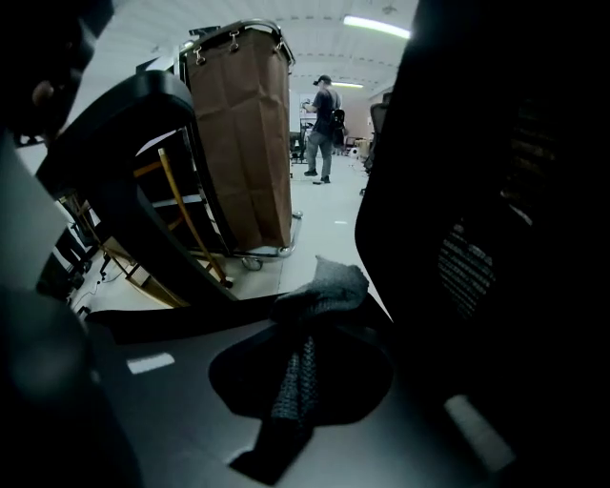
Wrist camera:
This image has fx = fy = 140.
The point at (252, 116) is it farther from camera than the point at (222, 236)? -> no
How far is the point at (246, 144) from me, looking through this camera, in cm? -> 40.5 centimeters
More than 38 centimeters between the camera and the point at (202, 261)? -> yes
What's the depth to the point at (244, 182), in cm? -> 49.8 centimeters
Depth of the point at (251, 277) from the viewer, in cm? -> 78.8 centimeters
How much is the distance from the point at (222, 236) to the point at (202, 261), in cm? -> 19.8 centimeters
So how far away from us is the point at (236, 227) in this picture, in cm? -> 60.8 centimeters
